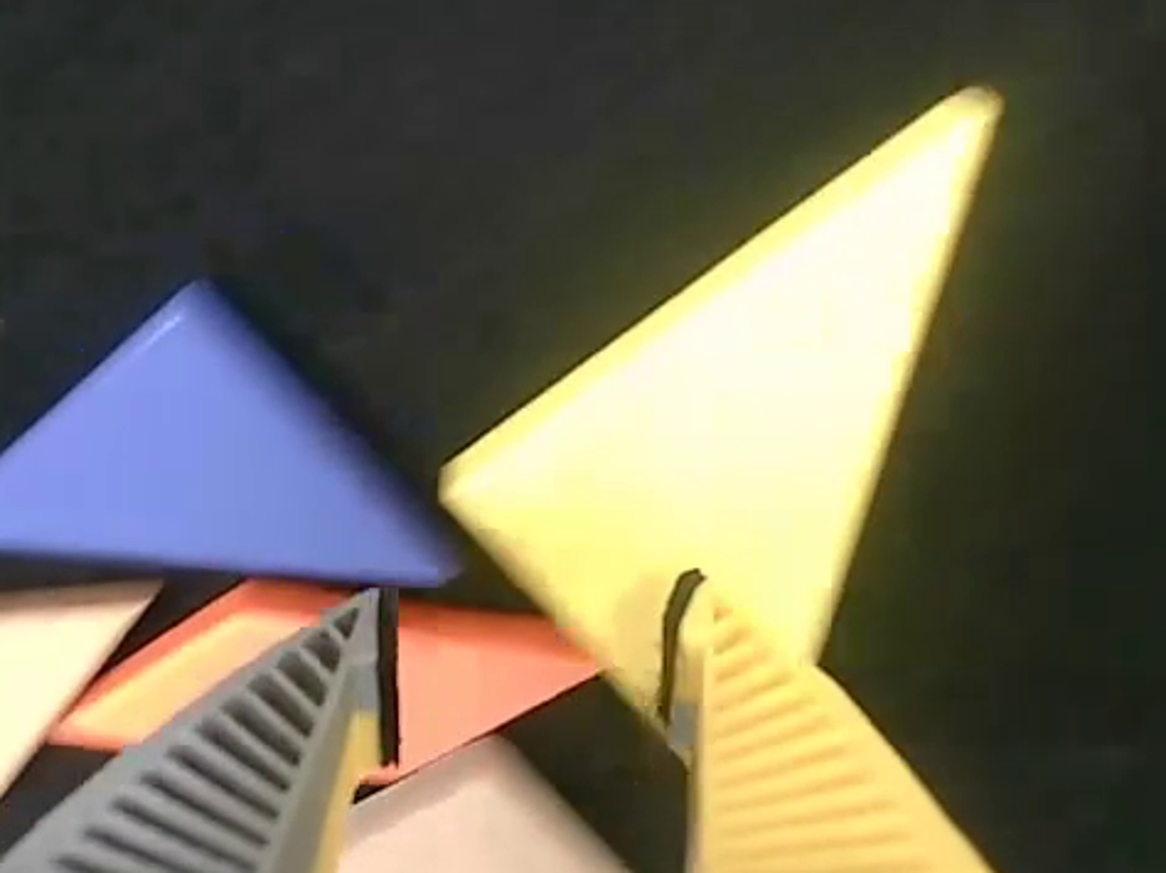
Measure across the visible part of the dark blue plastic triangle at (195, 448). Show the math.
Physical size ≈ 3.7 cm
Edge pixels: (185, 566), (209, 287)
Apparent size = √((209 - 185)² + (566 - 287)²) = 280 px
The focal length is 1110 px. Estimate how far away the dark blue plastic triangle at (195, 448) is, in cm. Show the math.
Distance from the camera = focal length × physical size / apparent size = 1110 × 3.7 / 280 = 14.7 cm
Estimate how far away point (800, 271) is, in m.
0.127
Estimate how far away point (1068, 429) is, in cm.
13.8
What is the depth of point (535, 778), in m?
0.167
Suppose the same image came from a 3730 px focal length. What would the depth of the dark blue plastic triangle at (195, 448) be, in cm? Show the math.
Distance from the camera = focal length × physical size / apparent size = 3730 × 3.7 / 280 = 49.3 cm
